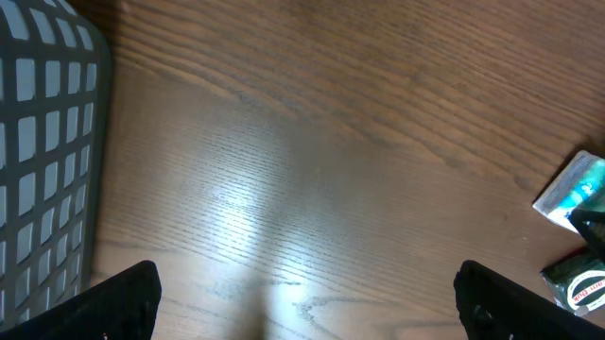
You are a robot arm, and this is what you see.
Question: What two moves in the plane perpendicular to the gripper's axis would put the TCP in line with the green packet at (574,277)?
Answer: 12.0 inches to the right, 7.3 inches down

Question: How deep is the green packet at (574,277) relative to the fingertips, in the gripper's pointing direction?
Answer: About 7.3 inches

